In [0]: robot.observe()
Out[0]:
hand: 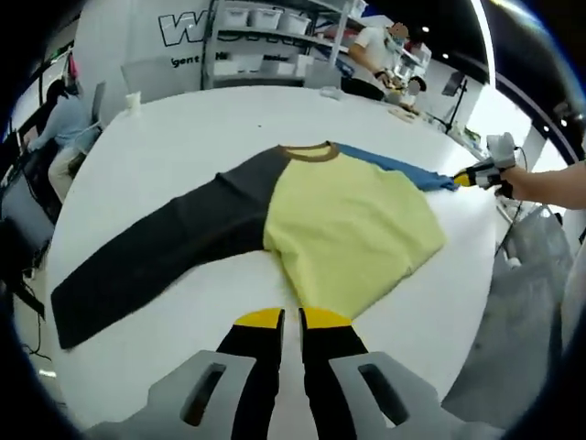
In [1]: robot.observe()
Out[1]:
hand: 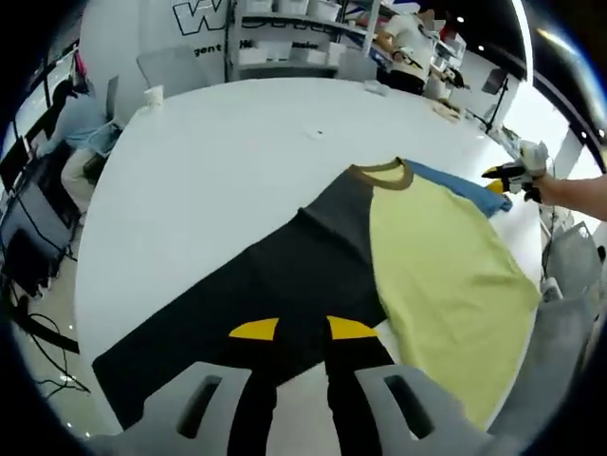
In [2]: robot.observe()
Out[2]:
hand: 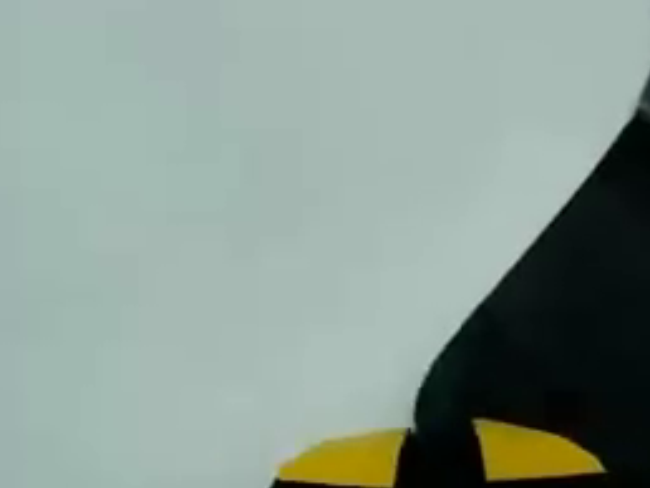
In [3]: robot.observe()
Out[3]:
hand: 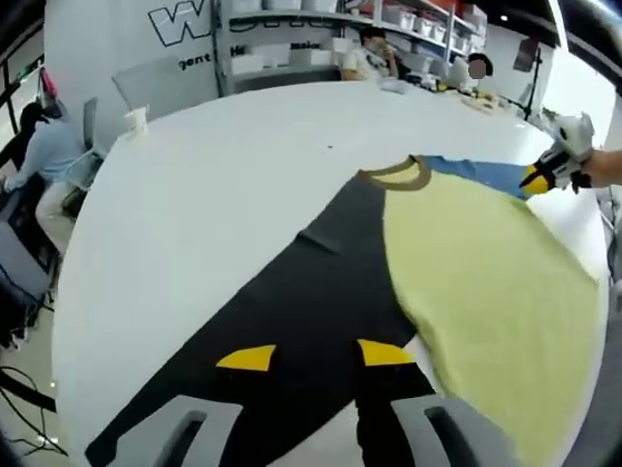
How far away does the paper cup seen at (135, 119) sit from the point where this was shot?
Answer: 476 mm
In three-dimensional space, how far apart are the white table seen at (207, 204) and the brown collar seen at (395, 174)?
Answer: 267 mm
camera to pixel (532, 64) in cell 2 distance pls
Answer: 166 mm
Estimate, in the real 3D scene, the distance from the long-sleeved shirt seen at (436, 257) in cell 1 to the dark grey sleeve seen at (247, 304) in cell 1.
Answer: 230 mm
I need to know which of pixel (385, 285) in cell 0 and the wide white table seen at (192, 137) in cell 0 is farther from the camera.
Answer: the wide white table seen at (192, 137) in cell 0
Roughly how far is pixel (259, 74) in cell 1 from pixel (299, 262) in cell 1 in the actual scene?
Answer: 2438 mm
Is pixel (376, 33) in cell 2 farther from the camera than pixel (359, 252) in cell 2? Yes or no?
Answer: yes
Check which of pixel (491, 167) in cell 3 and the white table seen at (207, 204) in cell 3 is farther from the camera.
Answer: pixel (491, 167) in cell 3
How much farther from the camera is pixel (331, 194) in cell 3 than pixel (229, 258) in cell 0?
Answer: 110 mm
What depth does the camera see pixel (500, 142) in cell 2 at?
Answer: 156 mm
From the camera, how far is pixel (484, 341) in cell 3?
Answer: 155 mm
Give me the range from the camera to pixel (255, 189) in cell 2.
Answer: 165 mm
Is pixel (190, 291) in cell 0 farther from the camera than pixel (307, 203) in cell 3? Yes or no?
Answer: no
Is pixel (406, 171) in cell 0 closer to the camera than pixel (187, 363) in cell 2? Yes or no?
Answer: no
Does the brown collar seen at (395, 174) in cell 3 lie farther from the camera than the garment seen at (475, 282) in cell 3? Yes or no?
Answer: yes
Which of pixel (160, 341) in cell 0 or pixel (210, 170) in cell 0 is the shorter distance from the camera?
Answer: pixel (160, 341) in cell 0
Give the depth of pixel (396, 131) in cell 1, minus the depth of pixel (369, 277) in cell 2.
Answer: 319 mm
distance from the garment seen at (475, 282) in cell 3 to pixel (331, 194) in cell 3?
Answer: 201 mm
